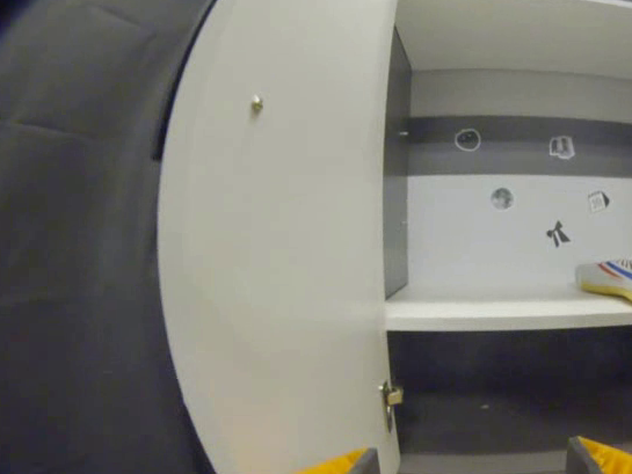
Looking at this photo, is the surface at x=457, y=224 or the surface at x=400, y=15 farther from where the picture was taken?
surface at x=457, y=224
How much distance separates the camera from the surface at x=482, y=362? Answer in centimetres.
53.3
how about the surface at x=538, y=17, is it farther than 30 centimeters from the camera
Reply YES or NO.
YES.
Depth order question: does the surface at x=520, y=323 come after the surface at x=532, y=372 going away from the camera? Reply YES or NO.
NO.
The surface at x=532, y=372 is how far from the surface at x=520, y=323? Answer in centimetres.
32.8
